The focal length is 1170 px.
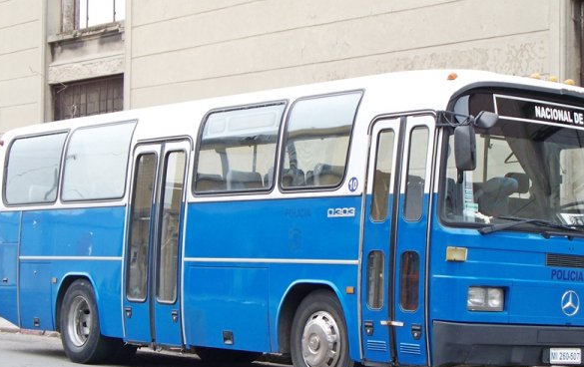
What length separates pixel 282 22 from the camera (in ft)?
67.4

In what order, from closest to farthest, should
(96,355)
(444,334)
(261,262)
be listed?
(444,334)
(261,262)
(96,355)

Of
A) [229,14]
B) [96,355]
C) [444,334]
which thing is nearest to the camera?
[444,334]

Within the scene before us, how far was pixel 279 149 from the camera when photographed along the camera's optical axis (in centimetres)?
1202

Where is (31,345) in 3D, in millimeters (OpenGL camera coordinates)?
(-4024, -2507, -18218)

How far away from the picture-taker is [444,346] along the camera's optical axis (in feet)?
32.5

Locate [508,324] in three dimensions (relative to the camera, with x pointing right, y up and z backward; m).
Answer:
(1.87, -1.22, -10.07)

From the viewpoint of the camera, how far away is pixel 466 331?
32.4 feet

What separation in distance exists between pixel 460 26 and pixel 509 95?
23.3 ft

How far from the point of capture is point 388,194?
417 inches

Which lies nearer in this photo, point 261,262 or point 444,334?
point 444,334

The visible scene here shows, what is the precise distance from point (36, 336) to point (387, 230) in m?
11.8

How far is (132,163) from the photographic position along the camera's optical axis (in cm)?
1439

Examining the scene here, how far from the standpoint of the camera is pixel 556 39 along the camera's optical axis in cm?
1600

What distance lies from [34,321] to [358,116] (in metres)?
6.79

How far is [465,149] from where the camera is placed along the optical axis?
9852 mm

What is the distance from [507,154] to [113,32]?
1613 cm

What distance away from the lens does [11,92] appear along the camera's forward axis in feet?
90.2

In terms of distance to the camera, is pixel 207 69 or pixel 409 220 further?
pixel 207 69

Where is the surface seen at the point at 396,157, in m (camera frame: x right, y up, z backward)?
(0.95, 0.24, -10.58)

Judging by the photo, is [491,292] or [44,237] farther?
[44,237]

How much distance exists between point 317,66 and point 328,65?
0.26 m

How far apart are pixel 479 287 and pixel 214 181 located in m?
3.92
